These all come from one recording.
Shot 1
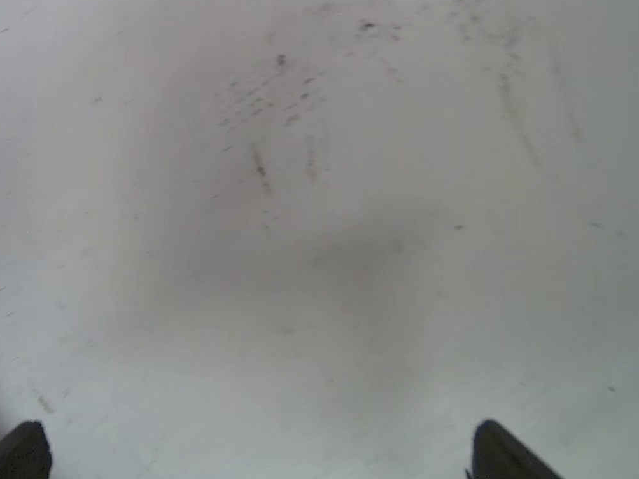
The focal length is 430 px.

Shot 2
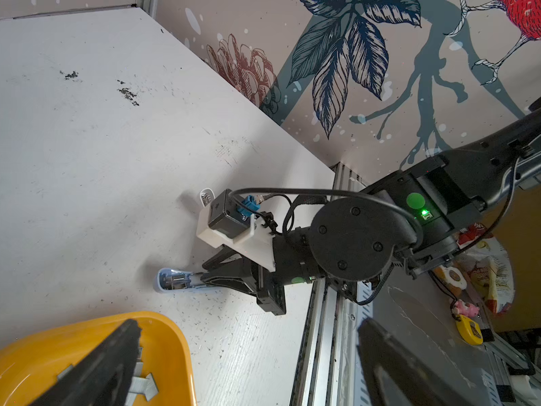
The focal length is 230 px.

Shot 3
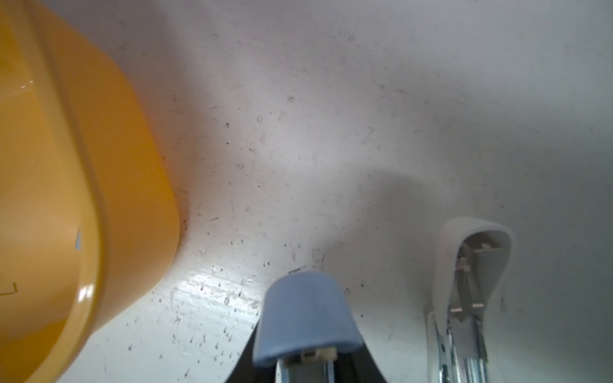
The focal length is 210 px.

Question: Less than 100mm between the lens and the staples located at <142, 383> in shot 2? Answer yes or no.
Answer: No.

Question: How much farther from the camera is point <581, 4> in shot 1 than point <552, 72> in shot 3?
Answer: 40mm.

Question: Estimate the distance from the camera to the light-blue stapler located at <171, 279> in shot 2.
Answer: About 291mm.

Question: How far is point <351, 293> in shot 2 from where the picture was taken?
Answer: About 464mm.

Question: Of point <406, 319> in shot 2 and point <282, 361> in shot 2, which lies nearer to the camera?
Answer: Point <282, 361> in shot 2.

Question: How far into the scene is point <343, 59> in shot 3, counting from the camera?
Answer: About 130mm.

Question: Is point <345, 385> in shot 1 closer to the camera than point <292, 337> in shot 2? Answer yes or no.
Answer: Yes.

